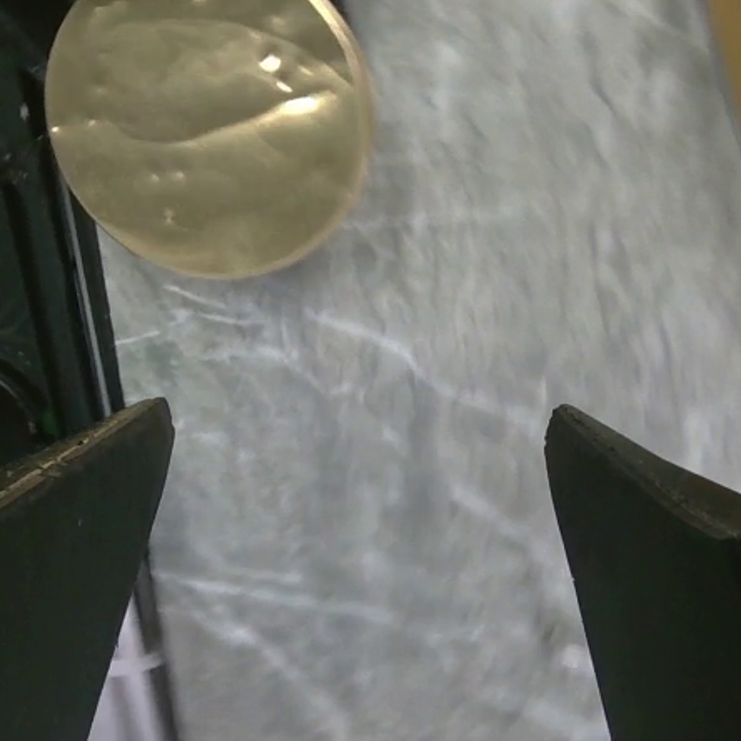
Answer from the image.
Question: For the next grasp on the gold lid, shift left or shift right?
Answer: Left.

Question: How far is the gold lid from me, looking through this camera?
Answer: 0.166 m.

